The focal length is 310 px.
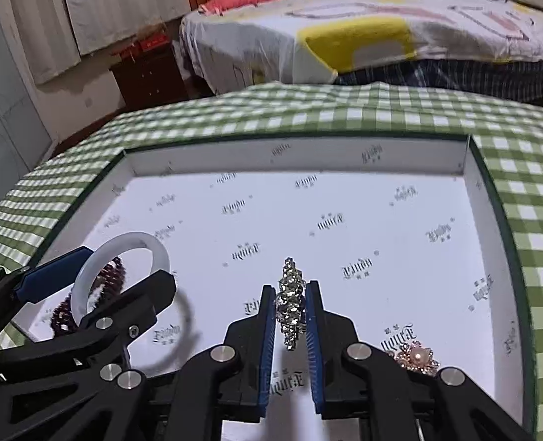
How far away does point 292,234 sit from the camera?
7.97 inches

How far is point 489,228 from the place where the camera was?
0.145 metres

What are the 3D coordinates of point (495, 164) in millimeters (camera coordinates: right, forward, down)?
(192, 207, -49)

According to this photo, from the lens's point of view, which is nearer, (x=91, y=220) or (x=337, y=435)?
(x=337, y=435)

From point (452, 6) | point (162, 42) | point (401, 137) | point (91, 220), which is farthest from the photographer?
point (162, 42)

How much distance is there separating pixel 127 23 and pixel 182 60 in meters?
0.567

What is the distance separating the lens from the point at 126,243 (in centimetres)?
16.4

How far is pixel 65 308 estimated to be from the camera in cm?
18.0

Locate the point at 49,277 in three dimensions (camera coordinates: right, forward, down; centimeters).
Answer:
(-13.2, 14.3, 3.4)

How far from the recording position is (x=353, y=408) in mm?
61

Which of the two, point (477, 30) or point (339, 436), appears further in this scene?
point (477, 30)

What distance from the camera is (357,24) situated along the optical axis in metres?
0.423

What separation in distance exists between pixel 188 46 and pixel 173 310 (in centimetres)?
198.1

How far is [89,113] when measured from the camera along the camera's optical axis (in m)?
2.127

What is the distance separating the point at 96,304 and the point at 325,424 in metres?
0.166

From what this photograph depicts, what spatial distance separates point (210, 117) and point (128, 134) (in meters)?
0.146

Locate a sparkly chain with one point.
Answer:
(290, 301)

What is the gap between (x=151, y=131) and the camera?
0.402 metres
